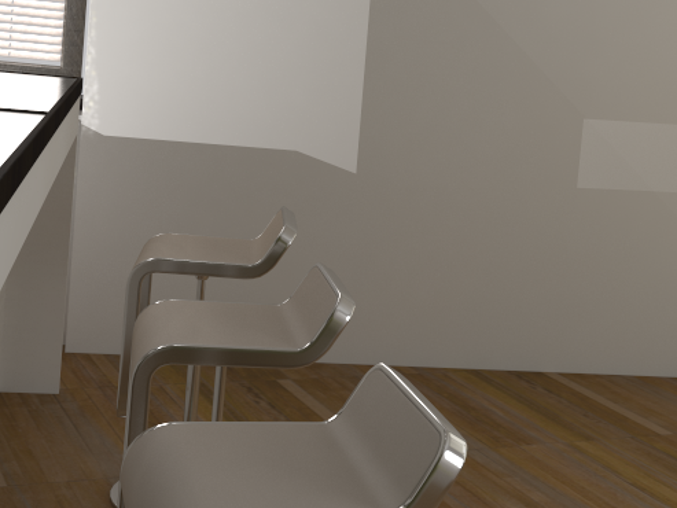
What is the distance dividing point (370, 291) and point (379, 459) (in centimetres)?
330

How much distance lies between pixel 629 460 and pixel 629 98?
166 cm

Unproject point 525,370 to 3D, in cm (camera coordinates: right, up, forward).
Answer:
(81, -50, 531)

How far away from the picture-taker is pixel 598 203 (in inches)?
206

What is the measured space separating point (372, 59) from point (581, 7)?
92 cm

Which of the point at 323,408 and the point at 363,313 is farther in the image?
the point at 363,313

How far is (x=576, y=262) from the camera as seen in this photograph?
5255 mm

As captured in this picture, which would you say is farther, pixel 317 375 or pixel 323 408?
pixel 317 375

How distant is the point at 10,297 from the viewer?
436cm

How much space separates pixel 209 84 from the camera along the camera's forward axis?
4.86m

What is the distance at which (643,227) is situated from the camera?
5.27 metres

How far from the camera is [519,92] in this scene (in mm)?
5066

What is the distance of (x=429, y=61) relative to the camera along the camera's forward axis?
4.98 m

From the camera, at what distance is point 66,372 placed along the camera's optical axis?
15.5 feet

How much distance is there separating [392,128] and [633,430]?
1540 millimetres

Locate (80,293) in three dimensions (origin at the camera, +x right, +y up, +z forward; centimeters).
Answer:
(-103, -15, 494)

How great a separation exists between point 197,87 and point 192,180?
0.38 metres

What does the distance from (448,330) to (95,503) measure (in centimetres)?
208

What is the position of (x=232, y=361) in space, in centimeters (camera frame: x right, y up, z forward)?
(-21, -21, 248)

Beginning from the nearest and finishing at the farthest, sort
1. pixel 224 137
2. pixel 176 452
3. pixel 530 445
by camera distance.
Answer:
pixel 176 452
pixel 530 445
pixel 224 137

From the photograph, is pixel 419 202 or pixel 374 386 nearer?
pixel 374 386

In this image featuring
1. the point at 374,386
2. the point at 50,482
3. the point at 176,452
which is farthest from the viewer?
the point at 50,482

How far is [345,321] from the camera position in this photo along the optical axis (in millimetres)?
2498
